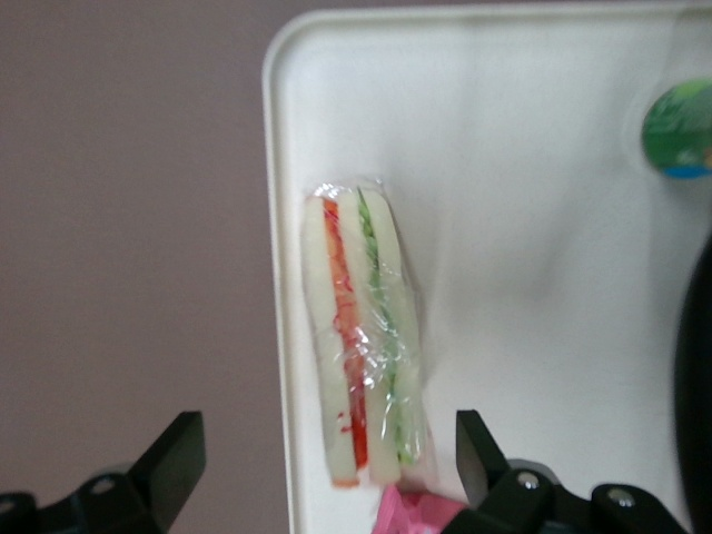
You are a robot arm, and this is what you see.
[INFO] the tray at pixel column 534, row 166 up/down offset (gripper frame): Up by 9.9 centimetres.
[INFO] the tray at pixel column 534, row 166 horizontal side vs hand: Right.
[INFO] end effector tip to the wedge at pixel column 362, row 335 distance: 8.8 centimetres.
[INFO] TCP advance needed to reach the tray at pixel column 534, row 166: 10.0 centimetres.
